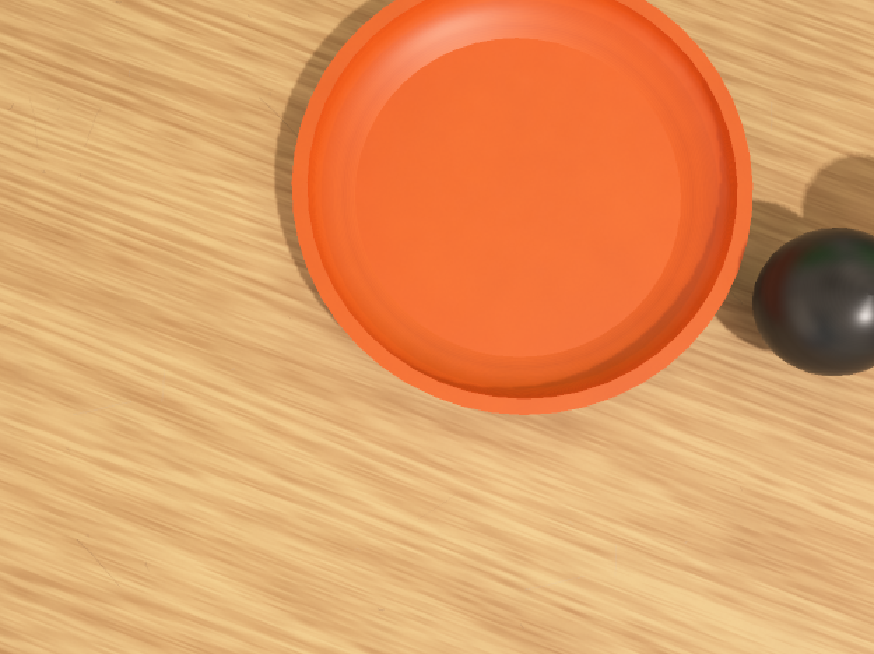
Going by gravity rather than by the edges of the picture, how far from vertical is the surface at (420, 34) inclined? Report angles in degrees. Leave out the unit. 55
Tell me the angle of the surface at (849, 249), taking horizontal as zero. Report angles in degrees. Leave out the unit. 36
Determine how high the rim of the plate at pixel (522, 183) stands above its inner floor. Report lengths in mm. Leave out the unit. 12
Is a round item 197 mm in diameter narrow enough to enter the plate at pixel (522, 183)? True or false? false
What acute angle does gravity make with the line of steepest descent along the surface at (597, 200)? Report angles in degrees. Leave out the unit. 90
